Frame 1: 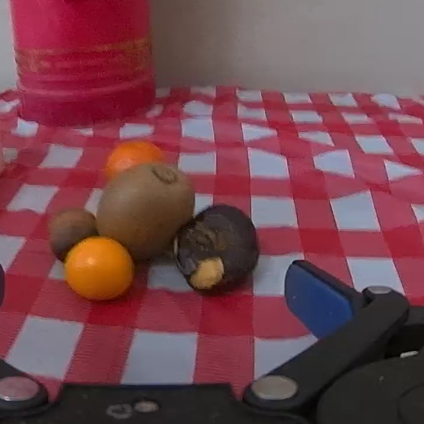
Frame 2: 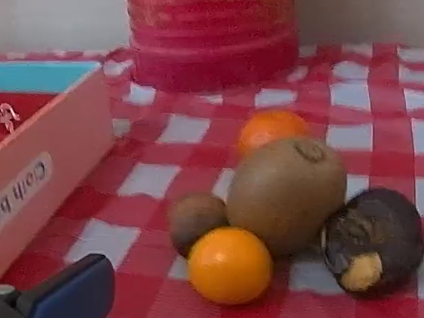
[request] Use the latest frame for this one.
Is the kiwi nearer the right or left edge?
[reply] Right.
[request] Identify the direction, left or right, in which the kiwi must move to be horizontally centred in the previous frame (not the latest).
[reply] Right.
